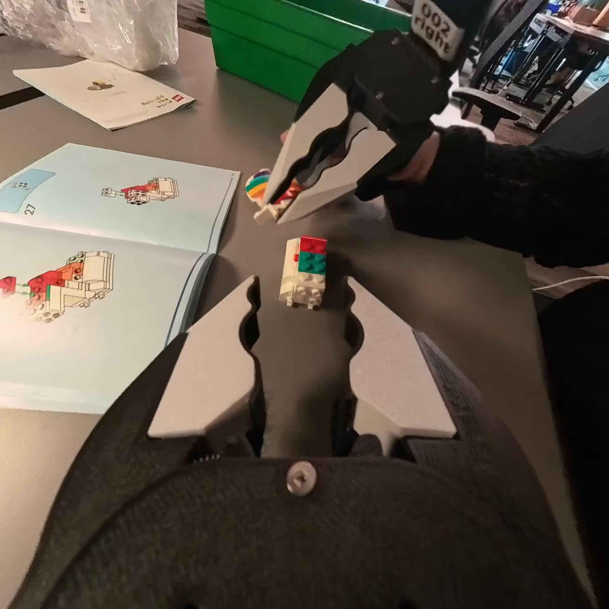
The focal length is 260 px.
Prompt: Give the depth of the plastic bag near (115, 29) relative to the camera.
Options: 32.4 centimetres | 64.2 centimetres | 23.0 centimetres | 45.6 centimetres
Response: 32.4 centimetres

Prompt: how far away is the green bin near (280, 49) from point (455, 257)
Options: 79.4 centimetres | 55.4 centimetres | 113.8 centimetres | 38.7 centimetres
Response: 38.7 centimetres

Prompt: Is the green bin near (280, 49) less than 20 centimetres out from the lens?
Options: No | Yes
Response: No

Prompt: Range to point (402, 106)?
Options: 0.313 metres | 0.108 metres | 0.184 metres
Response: 0.184 metres

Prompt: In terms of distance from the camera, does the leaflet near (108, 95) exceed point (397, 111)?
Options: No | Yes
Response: Yes

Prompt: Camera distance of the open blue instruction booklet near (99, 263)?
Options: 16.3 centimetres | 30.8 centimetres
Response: 16.3 centimetres

